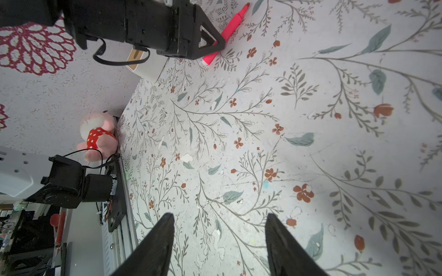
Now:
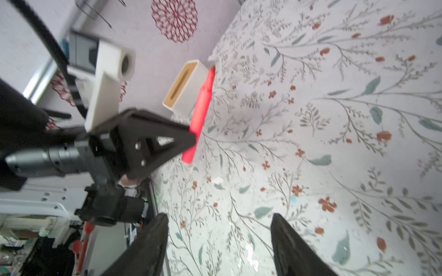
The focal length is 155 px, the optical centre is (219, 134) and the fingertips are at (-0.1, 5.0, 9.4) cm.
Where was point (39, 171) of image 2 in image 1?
out of view
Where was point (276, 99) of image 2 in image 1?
[255, 59]
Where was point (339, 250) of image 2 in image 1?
[310, 245]
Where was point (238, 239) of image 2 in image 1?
[205, 224]
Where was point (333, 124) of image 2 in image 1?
[321, 93]
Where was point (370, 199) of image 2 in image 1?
[353, 190]
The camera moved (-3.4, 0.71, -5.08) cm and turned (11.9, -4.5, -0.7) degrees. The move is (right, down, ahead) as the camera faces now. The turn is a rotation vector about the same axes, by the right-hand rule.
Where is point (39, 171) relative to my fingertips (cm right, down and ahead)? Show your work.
Same point in image 1: out of view, so can't triangulate
Estimated depth ≈ 16.2 cm
Right of the camera ≈ -19.0 cm
Down from the camera ≈ 3.6 cm
From the fingertips = (right, down, depth) - fingertips = (-19.0, 3.6, 16.2) - (-0.1, 5.0, 9.4) = (-18.9, -1.4, 6.8) cm
Would the fingertips close on that exact spot? no
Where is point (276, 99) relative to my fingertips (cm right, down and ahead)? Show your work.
Same point in image 1: (255, 59)
Lens distortion: small
Corrected for the turn = (255, 59) rotated by (-11.9, 4.5, 0.7) degrees = (266, 95)
Shift in x = 266 - 276 = -10 px
Pixels from centre = 266 - 219 = 47 px
Depth = (focal length × move right - pixels from centre × move ahead) / shift = (155 × (-3.4) - 47 × (-5.08)) / (-10) = (-527 - (-238.76)) / (-10) = -288.24 / (-10) = 28.8 cm
Right of the camera ≈ 10.6 cm
Down from the camera ≈ -6.1 cm
From the fingertips = (right, down, depth) - fingertips = (10.6, -6.1, 28.8) - (-0.1, 5.0, 9.4) = (10.7, -11.1, 19.4) cm
Would the fingertips close on that exact spot? no
